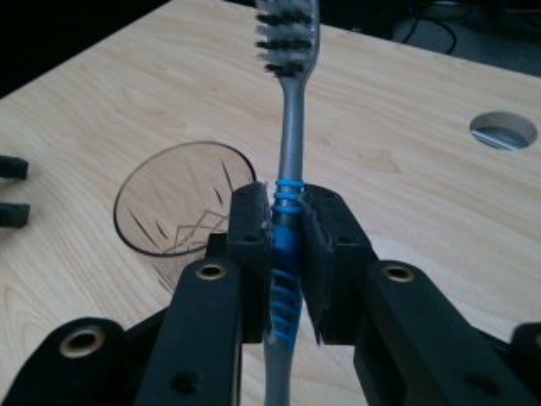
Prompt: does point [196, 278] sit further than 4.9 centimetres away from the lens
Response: Yes.

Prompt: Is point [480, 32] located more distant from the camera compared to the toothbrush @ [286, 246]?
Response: Yes.

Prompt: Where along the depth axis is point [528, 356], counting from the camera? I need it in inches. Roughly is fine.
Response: 2 inches.

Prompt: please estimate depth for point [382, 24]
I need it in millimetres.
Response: 1596 millimetres.

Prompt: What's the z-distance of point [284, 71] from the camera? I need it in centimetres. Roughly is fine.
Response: 10 centimetres.

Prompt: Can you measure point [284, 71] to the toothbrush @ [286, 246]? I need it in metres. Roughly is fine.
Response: 0.05 metres.

